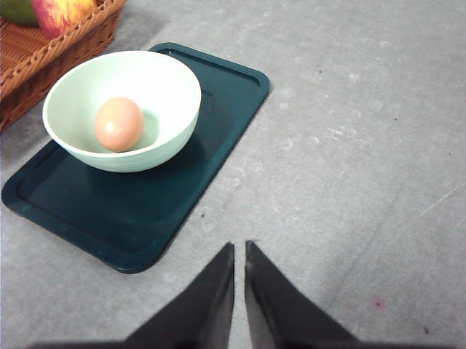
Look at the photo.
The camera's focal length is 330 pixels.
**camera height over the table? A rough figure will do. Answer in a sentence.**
The camera is at 267mm.

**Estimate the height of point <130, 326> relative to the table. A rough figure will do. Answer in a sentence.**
Its height is 0mm.

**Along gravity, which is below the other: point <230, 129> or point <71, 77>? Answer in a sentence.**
It's point <230, 129>.

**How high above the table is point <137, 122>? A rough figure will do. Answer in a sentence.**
It's 39mm up.

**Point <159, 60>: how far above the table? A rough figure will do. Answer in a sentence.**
It's 56mm up.

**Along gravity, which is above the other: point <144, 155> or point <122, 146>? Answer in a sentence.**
It's point <144, 155>.

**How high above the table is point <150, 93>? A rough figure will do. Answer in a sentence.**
It's 28mm up.

